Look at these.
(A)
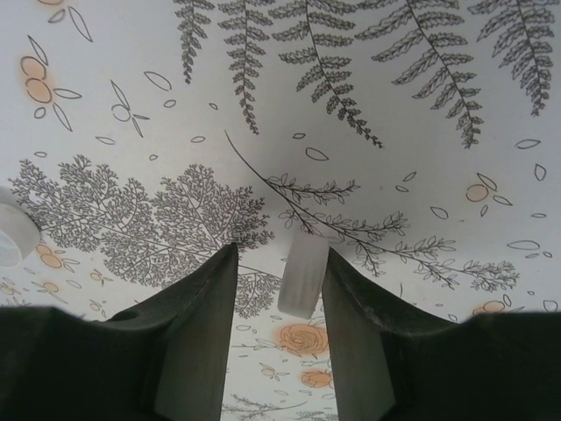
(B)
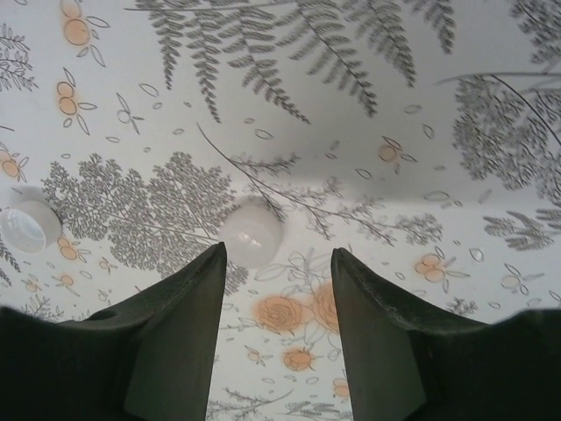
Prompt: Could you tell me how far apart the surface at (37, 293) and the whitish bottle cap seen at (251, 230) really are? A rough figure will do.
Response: Roughly 173mm.

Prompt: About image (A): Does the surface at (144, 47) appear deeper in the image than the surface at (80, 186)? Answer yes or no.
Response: No

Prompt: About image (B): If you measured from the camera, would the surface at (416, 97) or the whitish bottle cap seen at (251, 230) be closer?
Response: Looks like the surface at (416, 97).

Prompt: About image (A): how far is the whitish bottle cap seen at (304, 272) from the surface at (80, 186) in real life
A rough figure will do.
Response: 104mm or so.

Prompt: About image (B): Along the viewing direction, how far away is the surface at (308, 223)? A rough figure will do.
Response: The depth is 182mm.

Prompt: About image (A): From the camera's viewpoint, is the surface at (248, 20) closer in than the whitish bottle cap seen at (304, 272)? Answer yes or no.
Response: Yes

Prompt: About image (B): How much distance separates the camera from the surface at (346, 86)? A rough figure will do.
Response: I'd estimate 150mm.

